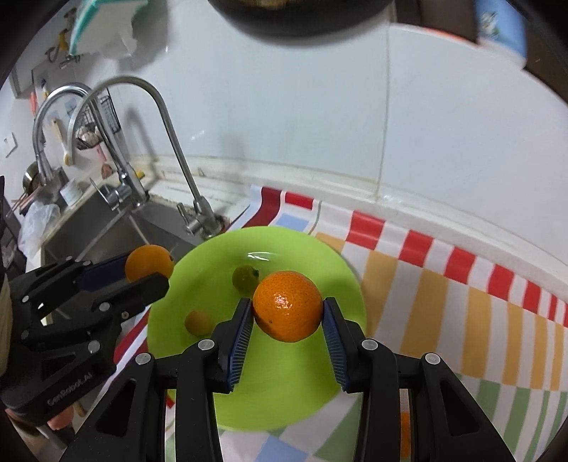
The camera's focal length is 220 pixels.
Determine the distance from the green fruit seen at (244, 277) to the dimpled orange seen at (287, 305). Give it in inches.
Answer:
Roughly 4.5 in.
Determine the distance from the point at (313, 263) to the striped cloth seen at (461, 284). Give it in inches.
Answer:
Roughly 7.2 in.
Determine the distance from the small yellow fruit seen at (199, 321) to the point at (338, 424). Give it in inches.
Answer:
Roughly 6.1 in.
